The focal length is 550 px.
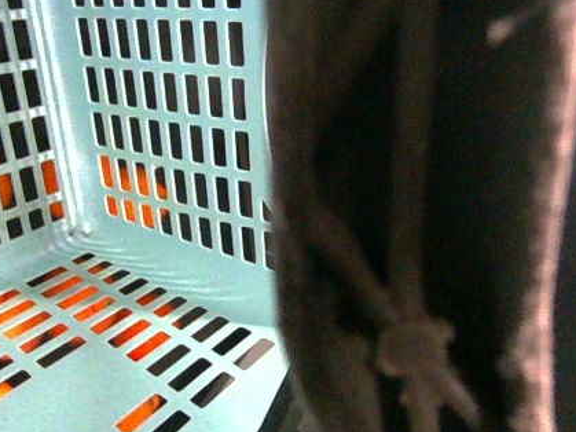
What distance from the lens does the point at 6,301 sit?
324mm

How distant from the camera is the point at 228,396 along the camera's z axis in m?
0.26

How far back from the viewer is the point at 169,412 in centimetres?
25.3

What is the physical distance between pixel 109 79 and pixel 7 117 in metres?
0.06

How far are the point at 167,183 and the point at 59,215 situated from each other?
86 mm

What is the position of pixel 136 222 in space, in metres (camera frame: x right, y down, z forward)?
(-0.096, 0.004, 0.352)

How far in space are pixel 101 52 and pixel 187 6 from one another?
7.0 cm

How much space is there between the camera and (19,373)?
0.28 metres

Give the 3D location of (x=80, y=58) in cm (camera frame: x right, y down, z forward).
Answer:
(-12.2, -9.3, 32.3)

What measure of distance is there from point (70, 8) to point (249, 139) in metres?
0.13

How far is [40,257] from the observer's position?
35.6cm

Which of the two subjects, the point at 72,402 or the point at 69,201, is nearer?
the point at 72,402

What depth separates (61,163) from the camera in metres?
0.35

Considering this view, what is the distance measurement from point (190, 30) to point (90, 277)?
6.47 inches

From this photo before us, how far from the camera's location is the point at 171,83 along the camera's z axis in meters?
0.30

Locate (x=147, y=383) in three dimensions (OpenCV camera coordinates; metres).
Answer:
(-0.067, 0.080, 0.269)

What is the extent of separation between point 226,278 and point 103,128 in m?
0.12

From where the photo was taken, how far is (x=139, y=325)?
0.30 m

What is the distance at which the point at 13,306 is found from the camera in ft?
1.05
